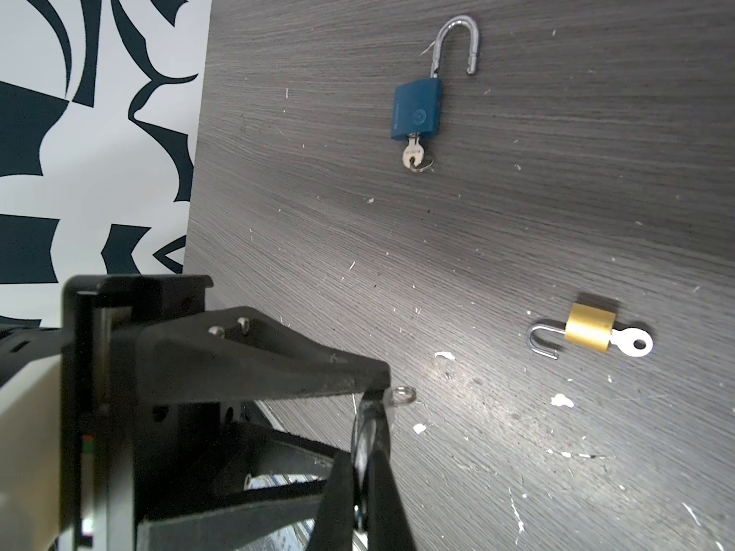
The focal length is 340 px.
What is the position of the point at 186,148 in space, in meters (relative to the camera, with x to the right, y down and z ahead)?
(-0.329, -0.216, 0.601)

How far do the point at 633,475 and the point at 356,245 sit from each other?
0.23 m

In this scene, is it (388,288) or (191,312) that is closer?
(191,312)

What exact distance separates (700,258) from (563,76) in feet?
0.37

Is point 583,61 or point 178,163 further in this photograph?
point 178,163

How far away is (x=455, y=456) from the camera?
239 mm

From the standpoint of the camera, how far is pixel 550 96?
0.20 meters

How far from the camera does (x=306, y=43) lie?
0.35 m

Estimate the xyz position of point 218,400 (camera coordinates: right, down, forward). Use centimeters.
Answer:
(-4.7, 3.6, 10.3)

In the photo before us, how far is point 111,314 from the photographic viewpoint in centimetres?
10.6

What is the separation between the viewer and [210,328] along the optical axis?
0.380 ft

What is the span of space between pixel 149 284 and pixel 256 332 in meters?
0.04

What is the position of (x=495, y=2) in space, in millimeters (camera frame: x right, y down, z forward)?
(82, -165, 218)

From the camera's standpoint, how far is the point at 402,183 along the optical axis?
0.27 metres

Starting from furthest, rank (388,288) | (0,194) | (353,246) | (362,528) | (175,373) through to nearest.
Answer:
(0,194)
(353,246)
(388,288)
(175,373)
(362,528)

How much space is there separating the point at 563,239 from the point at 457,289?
7.2 cm

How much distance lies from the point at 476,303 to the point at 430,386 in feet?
0.23

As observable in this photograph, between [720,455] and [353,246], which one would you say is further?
[353,246]

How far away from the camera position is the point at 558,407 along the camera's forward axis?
196mm

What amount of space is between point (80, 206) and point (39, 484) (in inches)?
23.42

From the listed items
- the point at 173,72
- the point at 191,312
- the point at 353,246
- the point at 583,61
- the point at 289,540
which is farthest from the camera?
the point at 173,72

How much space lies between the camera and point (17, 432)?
0.08 m

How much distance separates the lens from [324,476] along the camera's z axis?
0.13 metres
